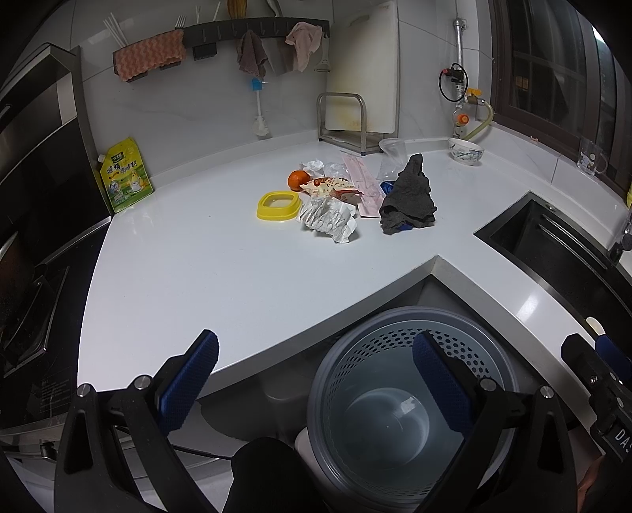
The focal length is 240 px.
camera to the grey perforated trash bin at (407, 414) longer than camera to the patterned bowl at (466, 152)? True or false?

false

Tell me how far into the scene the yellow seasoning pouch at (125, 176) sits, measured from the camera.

45.5 centimetres or so.

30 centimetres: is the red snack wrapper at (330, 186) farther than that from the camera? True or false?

true

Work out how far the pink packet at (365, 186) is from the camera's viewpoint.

The depth is 38.3 centimetres.

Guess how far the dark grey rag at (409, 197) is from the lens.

Close to 33.3 centimetres.

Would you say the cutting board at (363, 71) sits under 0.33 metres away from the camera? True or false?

false

